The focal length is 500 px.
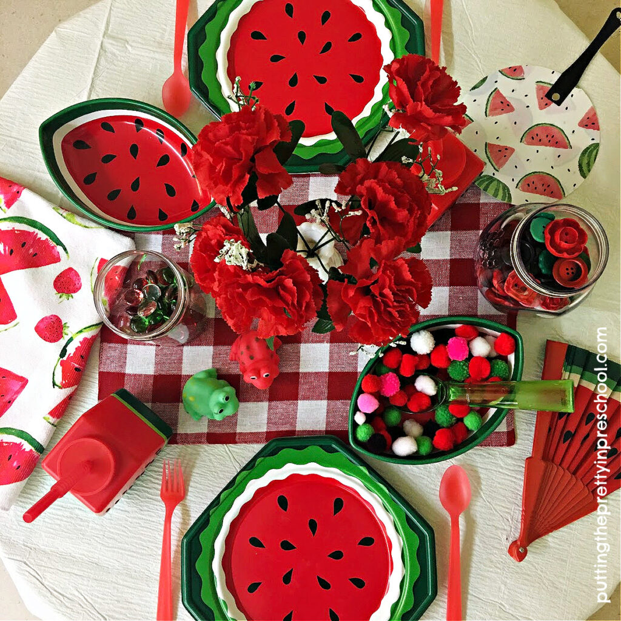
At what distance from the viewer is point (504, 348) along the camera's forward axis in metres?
0.76

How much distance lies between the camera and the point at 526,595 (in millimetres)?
802

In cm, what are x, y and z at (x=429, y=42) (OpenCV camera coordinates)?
(20, -46, 86)

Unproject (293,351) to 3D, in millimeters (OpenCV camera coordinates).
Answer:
(-28, 68, 836)

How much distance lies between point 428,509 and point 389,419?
0.17 m

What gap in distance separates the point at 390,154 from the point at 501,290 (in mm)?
331

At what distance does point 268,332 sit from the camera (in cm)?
44

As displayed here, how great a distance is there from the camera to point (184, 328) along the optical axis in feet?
2.64

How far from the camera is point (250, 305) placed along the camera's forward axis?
1.38 feet

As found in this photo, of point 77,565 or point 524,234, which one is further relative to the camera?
point 77,565

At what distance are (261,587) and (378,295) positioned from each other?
0.61 meters

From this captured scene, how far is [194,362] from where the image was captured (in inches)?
33.1

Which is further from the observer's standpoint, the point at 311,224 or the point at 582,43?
the point at 582,43

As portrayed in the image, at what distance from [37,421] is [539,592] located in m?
0.85

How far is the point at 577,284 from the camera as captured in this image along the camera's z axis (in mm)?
668

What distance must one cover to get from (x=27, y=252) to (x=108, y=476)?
403 mm

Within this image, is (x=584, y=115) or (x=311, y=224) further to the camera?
(x=584, y=115)

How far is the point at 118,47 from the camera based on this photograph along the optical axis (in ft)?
2.93

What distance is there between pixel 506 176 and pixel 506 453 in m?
0.45

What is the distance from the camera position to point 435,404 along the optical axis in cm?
78

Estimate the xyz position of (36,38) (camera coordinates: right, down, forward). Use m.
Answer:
(-0.76, -0.75, 1.39)
